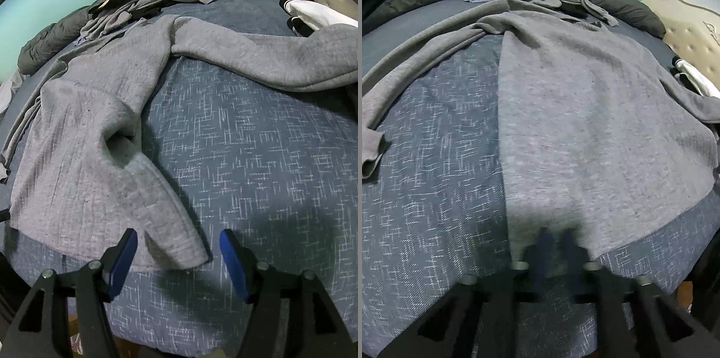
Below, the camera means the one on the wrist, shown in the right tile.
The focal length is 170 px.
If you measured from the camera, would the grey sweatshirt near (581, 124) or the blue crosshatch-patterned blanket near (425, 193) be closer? blue crosshatch-patterned blanket
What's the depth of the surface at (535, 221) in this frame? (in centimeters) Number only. 14.0
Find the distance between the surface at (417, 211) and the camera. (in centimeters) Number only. 12.1
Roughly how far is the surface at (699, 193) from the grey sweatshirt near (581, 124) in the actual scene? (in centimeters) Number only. 25.8
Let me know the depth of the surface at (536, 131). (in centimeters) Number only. 17.1
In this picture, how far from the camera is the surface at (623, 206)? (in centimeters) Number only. 16.4
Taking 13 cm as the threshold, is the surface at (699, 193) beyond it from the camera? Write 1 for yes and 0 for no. 1
